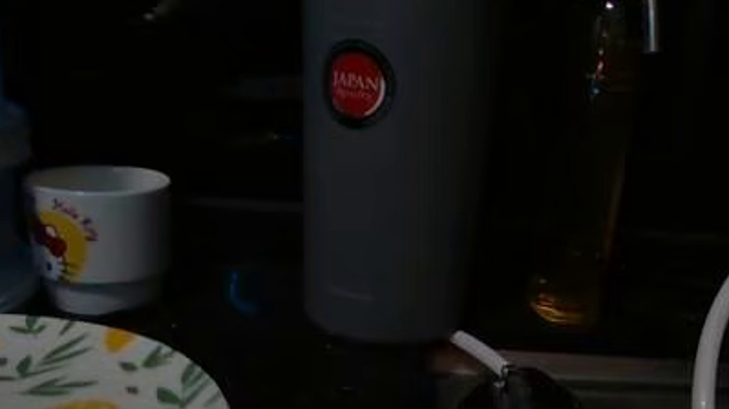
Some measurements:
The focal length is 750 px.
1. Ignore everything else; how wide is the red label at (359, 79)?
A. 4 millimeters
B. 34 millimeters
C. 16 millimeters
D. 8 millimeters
B
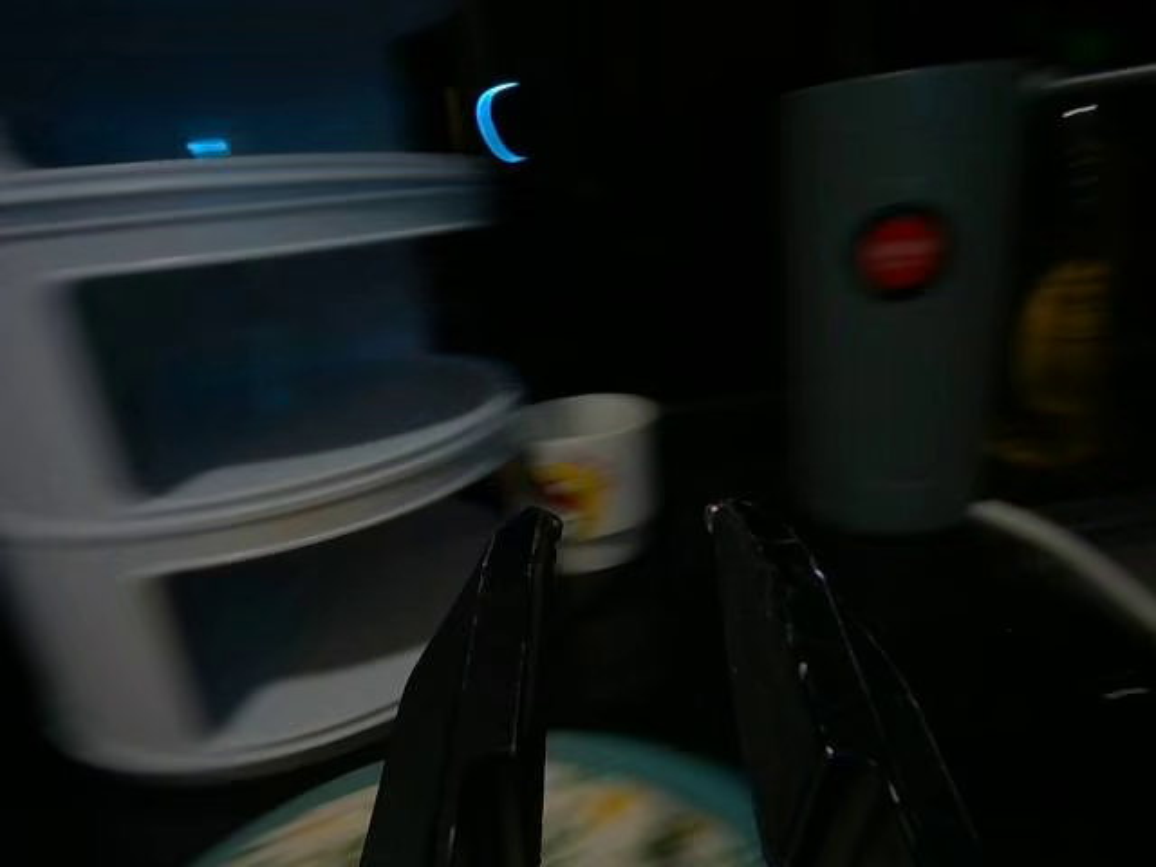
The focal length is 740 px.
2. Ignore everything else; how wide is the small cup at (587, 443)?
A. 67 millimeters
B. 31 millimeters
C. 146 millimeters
A
